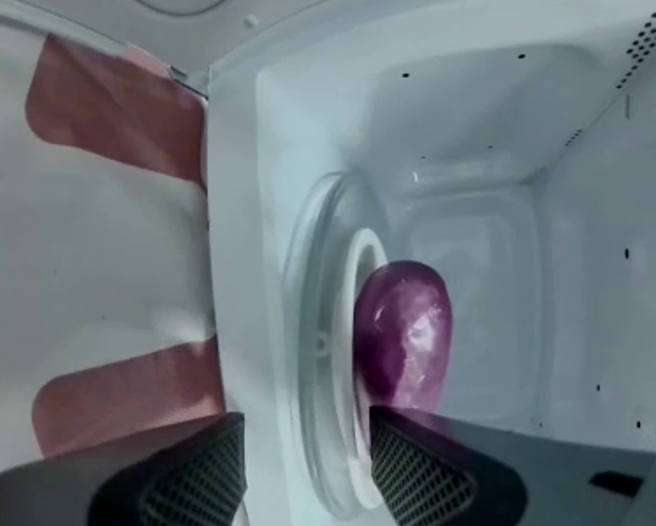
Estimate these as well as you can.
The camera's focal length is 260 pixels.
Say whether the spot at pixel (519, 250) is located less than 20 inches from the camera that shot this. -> Yes
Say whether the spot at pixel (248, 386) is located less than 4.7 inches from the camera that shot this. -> Yes
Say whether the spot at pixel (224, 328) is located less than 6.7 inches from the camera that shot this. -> Yes
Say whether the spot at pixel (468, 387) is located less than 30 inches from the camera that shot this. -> Yes
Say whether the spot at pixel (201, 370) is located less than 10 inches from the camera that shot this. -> Yes
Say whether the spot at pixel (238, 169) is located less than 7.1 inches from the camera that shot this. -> Yes
